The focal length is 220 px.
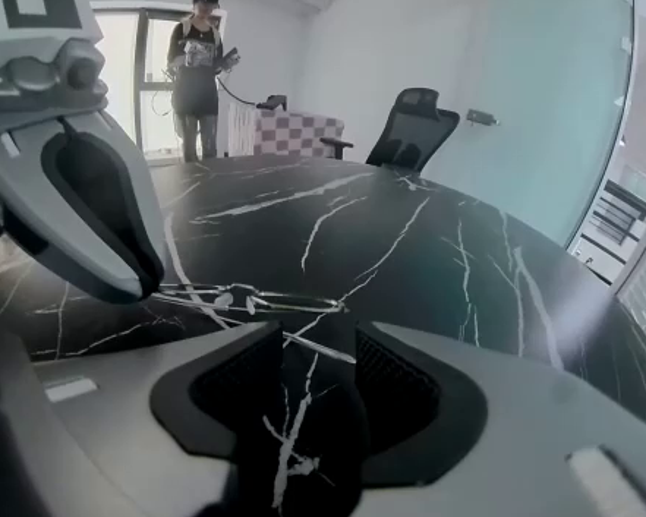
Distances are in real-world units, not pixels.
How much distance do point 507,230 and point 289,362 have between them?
16.61 inches

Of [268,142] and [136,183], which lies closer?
[136,183]

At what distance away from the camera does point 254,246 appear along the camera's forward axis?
200 mm

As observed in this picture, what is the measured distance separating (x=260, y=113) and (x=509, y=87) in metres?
1.526

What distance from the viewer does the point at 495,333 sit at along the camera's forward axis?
153 mm

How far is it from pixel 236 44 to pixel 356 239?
298.7 cm

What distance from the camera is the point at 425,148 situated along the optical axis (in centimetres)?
110.6

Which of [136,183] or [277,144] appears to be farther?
[277,144]

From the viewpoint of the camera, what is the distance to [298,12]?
5.487 feet

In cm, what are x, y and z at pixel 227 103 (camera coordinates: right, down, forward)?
(-118.0, -184.3, 213.9)

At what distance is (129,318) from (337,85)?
8.074 ft

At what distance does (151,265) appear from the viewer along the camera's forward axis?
10.0 centimetres

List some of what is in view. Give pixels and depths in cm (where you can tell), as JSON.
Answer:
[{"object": "standing person", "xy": [199, 65]}, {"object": "office chair", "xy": [419, 131], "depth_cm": 112.5}]

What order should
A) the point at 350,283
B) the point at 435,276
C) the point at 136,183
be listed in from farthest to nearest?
1. the point at 435,276
2. the point at 350,283
3. the point at 136,183

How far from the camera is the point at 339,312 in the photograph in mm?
157

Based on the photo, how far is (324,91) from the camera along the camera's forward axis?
76.75 inches

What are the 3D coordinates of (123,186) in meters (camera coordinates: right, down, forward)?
(-0.112, -0.035, 0.094)

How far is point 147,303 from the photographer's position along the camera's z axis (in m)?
0.129
